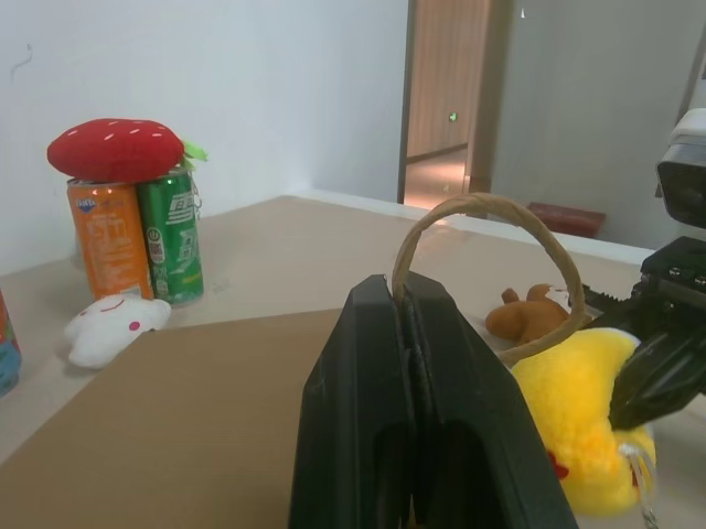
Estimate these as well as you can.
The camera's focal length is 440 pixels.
How far is it from the brown monkey plush located at <531, 314> over to the point at <163, 166>? Measure in centimetres. Roughly is fine. Format: JSON

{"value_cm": 37}

Depth reading at the brown monkey plush located at <531, 314>? Measure in centimetres. Roughly is fine. Format: JSON

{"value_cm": 40}

Could you estimate how far the point at <414, 320> is from the camera? Measure in centimetres. Roughly is fine. Format: JSON

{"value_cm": 7}

